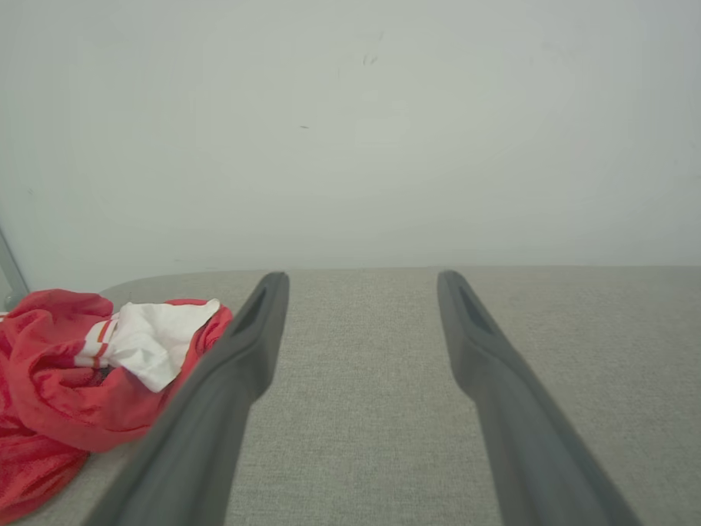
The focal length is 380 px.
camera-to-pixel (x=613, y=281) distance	41.5 cm
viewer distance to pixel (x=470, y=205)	62.8 cm
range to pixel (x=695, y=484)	20.1 cm
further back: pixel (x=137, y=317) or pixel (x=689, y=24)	Pixel (x=689, y=24)
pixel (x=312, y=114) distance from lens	58.9 cm
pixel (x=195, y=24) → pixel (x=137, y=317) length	45.6 cm
